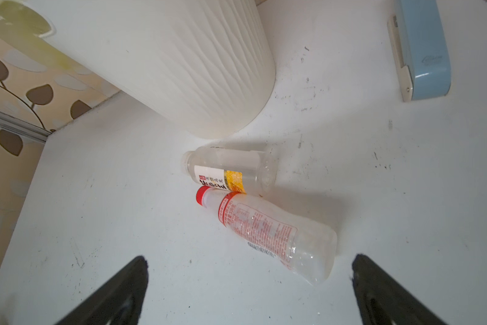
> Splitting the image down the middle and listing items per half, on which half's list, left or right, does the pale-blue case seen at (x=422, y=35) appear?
Right.
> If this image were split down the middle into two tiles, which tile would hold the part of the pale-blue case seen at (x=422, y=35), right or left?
Right.
